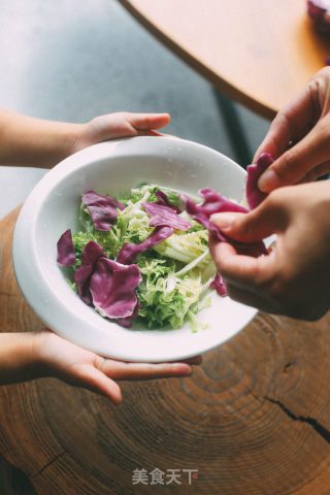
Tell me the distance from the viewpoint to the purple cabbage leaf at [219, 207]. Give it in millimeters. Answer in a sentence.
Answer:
Relative to the camera, the purple cabbage leaf at [219, 207] sits at a depth of 610 mm.
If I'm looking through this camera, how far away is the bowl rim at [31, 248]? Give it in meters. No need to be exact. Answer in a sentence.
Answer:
The bowl rim at [31, 248] is at a depth of 0.67 m.
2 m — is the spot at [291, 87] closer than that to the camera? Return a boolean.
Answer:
true
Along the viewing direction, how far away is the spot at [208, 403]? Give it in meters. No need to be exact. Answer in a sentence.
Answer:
From the lens, the spot at [208, 403] is about 0.74 m away.
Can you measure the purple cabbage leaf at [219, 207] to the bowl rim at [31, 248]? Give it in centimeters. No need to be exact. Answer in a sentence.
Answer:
The segment joining the purple cabbage leaf at [219, 207] and the bowl rim at [31, 248] has a length of 20 cm.
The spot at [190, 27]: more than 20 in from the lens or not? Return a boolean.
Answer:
true
